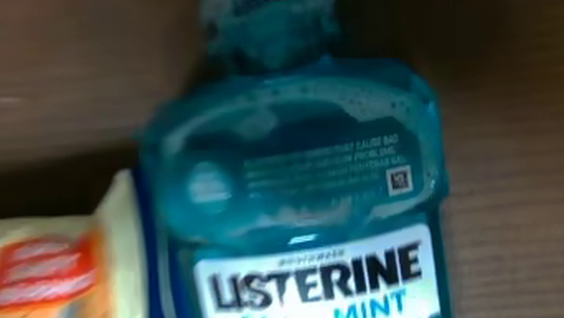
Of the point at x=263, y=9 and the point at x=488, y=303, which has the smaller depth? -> the point at x=263, y=9
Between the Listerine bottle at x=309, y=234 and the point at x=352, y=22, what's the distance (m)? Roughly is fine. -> approx. 0.06 m
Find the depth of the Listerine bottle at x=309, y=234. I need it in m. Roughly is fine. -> approx. 0.12 m
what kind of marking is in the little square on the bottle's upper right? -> a small dark code-like symbol
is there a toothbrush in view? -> no, none visible
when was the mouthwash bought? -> can't tell from the photo
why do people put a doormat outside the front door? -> So people can wipe dirt off their shoes before coming in.
